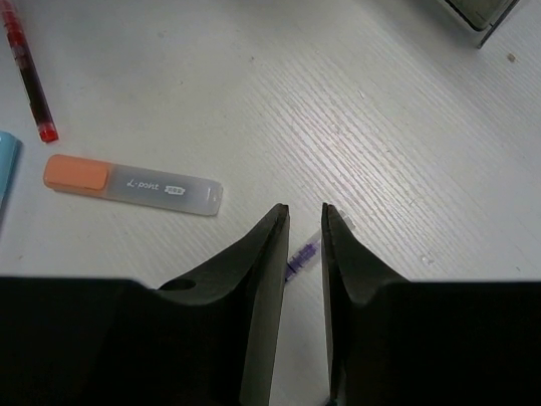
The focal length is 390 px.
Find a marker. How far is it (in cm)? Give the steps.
Location: (76, 175)
Edges: (45, 170), (219, 199)
Apparent span = √((219 - 45)² + (199 - 170)²) = 176 px
Physical span ≈ 11.6 cm
Depth = focal length × physical span / apparent span = 390 × 11.6 / 176 = 25.7 cm
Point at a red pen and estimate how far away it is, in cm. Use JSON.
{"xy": [16, 38], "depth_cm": 28.2}
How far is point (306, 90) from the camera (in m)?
0.279
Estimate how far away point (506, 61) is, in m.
0.282
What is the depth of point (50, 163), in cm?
25.7
